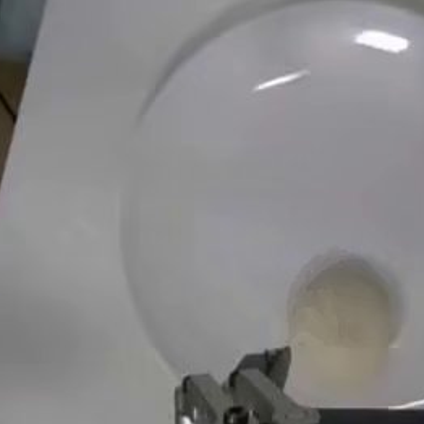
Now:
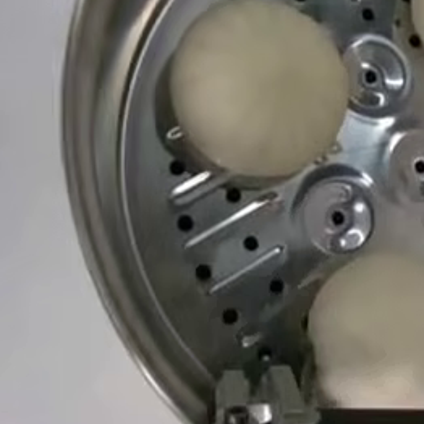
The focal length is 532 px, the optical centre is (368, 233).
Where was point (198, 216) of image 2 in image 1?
out of view
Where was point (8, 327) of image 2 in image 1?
out of view
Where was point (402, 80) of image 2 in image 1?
out of view
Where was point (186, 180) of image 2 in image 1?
out of view
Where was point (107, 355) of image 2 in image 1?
out of view
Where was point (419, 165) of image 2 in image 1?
out of view
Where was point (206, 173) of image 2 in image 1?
out of view
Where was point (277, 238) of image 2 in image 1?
out of view
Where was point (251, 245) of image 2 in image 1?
out of view
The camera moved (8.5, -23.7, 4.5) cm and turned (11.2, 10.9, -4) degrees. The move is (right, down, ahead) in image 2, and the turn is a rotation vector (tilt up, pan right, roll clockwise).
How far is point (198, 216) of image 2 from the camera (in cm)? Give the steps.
Match in image 1: out of view, so can't triangulate
Estimated depth ≈ 23.8 cm
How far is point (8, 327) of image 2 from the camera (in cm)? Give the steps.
Match in image 1: out of view, so can't triangulate
Estimated depth ≈ 34.0 cm
